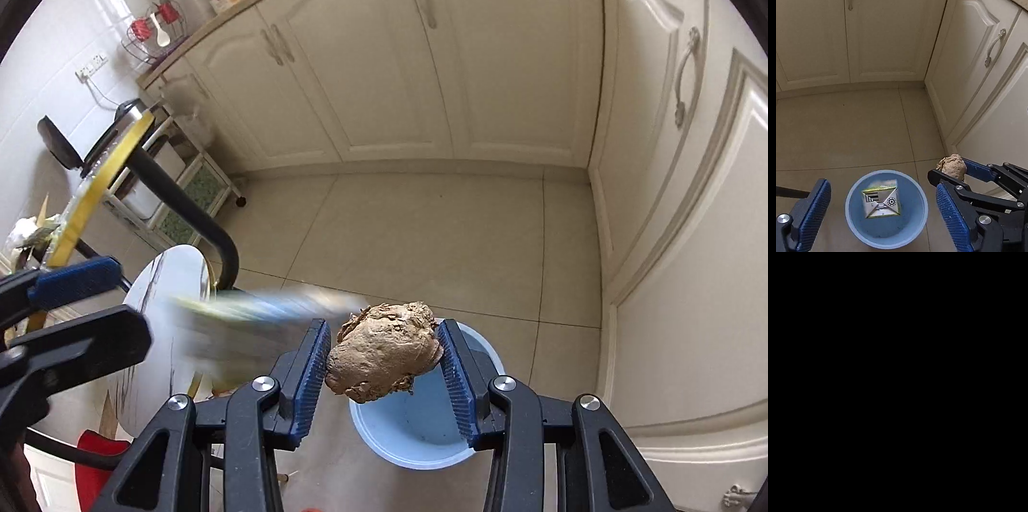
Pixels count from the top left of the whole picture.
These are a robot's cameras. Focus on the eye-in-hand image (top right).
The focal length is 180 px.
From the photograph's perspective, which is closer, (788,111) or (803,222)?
(803,222)

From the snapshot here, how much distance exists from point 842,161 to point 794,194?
0.303 metres

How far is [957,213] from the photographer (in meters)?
0.078

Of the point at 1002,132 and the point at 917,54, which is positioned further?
the point at 917,54

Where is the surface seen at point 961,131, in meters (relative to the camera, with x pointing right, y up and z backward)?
(0.220, -0.017, -0.658)

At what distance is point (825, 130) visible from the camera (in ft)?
2.797

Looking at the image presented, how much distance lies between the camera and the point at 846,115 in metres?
0.913

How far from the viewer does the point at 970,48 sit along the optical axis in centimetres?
52.2

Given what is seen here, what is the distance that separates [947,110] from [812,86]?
2.333ft

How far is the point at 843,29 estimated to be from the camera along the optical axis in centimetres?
68.7

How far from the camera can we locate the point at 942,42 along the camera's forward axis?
2.324ft

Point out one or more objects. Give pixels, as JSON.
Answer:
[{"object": "light blue bin", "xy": [886, 235]}, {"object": "small drink carton", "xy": [881, 199]}]

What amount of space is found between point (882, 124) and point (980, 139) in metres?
0.507

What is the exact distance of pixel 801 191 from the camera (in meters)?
0.556

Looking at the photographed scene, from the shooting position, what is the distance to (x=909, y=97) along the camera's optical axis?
1.030 metres

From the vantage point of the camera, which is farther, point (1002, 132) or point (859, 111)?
point (859, 111)

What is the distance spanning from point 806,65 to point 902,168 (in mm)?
677

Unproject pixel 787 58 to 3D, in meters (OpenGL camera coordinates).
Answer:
(-0.534, 0.334, -0.714)
